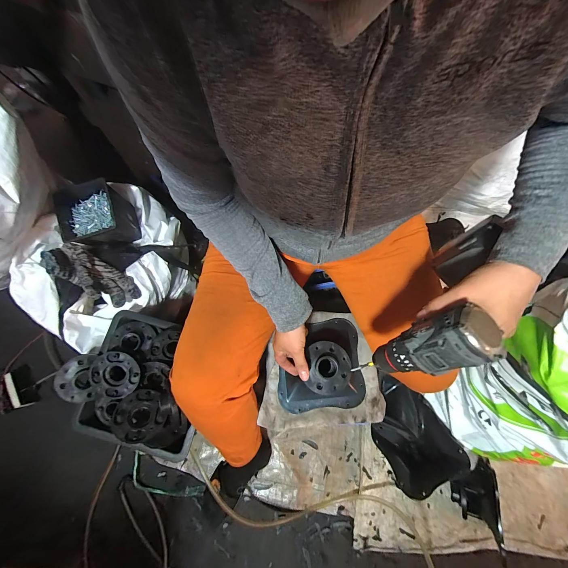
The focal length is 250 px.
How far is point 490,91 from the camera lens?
0.17m

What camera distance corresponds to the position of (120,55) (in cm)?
16.2

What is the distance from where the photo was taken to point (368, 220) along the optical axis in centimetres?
26.4

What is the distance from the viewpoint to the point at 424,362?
273 millimetres

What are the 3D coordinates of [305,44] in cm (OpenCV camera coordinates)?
(1.3, -14.3, 15.0)

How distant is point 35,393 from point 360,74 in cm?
107.5

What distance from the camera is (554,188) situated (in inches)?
10.26

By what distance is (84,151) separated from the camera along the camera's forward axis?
94.3 cm

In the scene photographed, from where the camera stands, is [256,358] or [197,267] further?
[197,267]

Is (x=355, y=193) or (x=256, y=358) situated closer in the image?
(x=355, y=193)

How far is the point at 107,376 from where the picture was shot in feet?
1.70

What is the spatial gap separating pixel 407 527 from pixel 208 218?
3.007 feet

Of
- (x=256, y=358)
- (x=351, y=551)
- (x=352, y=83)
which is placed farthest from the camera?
(x=351, y=551)

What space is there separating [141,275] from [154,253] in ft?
0.22

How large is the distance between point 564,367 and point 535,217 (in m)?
0.28

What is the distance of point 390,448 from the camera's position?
69.4 centimetres

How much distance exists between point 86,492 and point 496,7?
1440 mm

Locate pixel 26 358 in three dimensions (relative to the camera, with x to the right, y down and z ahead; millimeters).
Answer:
(-803, 233, 783)

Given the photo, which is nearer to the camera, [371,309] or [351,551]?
[371,309]

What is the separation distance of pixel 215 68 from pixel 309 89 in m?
0.06

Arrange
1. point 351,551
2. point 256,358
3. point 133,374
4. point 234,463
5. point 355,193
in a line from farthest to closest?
1. point 351,551
2. point 234,463
3. point 133,374
4. point 256,358
5. point 355,193

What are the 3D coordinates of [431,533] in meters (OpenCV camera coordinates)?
(0.393, 0.664, 0.666)

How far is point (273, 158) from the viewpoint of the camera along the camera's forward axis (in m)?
0.20
